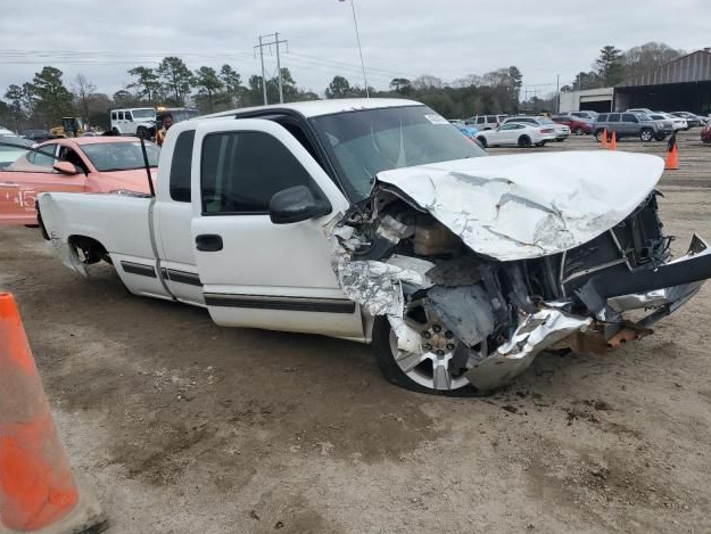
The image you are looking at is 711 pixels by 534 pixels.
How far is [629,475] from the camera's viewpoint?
2791 millimetres

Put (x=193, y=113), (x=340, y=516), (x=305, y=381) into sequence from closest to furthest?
(x=340, y=516), (x=305, y=381), (x=193, y=113)

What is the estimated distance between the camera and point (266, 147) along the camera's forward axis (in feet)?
13.0

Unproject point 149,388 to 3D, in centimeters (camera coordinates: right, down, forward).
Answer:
(-141, 83, 404)

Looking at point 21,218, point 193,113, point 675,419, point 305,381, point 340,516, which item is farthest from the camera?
point 193,113

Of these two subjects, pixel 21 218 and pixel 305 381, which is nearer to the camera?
pixel 305 381

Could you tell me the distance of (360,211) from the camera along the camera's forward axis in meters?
3.39

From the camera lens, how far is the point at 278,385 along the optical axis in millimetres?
3949

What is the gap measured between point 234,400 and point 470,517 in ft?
5.80

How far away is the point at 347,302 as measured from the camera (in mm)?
3652

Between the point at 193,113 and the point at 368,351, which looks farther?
the point at 193,113

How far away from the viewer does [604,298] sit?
129 inches

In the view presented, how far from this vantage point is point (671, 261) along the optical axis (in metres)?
3.70

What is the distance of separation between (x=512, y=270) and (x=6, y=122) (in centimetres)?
7360

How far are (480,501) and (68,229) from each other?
15.8 feet

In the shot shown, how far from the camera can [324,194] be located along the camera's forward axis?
365cm

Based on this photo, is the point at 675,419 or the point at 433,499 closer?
the point at 433,499

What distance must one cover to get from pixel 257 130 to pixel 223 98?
7246 centimetres

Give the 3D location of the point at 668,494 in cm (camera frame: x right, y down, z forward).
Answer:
(139, 101, 264)

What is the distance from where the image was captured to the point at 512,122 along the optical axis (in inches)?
1277

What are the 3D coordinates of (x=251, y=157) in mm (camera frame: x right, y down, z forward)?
(-708, -747, 4039)

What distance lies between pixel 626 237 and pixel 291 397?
2303 mm

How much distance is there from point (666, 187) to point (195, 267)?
1130 cm
